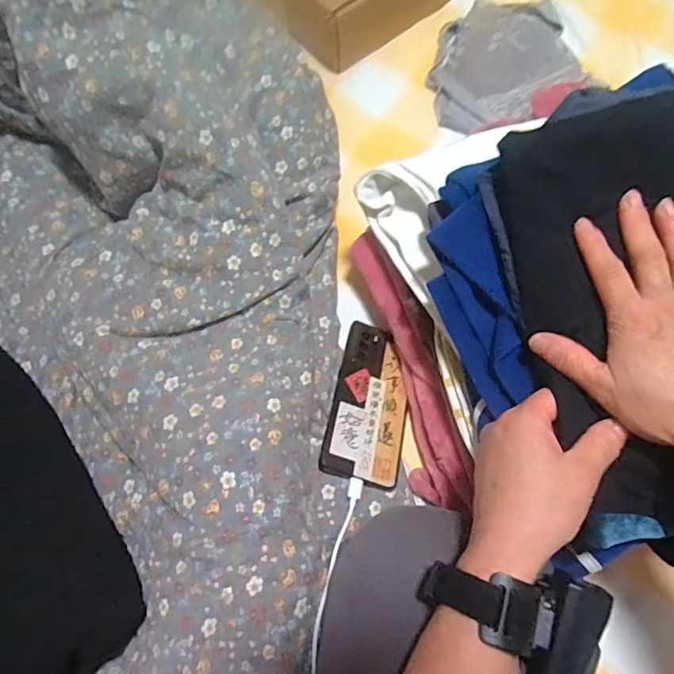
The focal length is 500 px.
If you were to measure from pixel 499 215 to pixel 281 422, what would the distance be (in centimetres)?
23.1

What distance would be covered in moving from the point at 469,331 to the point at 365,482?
0.163 metres

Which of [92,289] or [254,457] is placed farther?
[92,289]

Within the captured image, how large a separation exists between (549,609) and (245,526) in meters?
0.203

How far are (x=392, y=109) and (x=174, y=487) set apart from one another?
52.1 centimetres

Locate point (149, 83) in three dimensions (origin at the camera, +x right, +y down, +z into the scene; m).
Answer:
(-0.153, -0.207, 0.408)

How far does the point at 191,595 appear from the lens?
373 mm

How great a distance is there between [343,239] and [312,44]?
31.2cm

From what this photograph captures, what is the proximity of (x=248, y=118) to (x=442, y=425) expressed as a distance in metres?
0.335

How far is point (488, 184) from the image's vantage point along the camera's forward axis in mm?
369

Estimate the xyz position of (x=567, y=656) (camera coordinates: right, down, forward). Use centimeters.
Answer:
(13.0, 18.0, 28.2)

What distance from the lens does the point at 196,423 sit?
395 millimetres

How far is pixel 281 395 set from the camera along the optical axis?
417 mm

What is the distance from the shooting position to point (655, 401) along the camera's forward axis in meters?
0.294

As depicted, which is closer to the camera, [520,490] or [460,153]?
[520,490]

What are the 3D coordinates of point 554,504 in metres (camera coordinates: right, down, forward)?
(0.126, 0.097, 0.288)

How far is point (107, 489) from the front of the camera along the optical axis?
0.457m

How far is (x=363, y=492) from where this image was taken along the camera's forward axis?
0.439 meters

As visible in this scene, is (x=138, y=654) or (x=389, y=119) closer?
(x=138, y=654)

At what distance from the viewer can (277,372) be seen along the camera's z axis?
426 mm

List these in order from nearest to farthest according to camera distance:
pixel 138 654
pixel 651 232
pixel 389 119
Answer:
pixel 651 232 → pixel 138 654 → pixel 389 119

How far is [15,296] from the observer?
1.768 feet

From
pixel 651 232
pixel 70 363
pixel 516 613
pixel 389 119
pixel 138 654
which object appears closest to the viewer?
pixel 516 613
